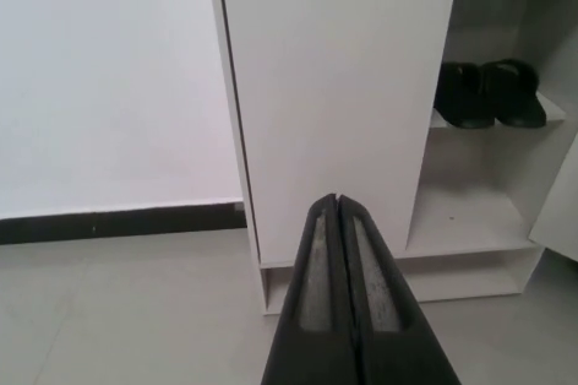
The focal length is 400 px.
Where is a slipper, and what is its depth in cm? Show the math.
Position in the image: (511, 81)
Edges: (486, 100), (537, 90)
Apparent size = sqrt((537 - 486)^2 + (100 - 90)^2) = 52 px
Physical size: about 6.8 cm
Depth = focal length * physical size / apparent size = 400 * 6.8 / 52 = 52.3 cm
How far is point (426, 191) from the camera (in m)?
0.671
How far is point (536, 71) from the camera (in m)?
0.552
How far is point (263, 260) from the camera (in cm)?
56.3
